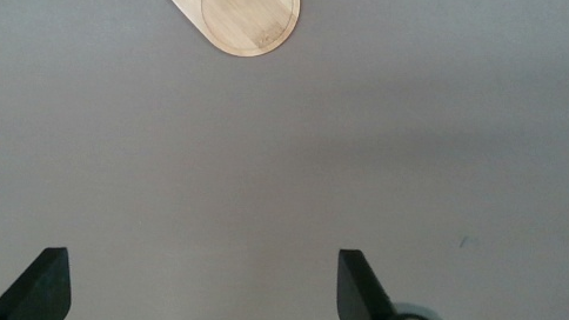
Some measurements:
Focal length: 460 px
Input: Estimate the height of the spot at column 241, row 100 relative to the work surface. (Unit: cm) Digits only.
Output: 0.0
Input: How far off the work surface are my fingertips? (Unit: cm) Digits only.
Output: 46.6
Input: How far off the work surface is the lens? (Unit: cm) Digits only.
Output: 62.0
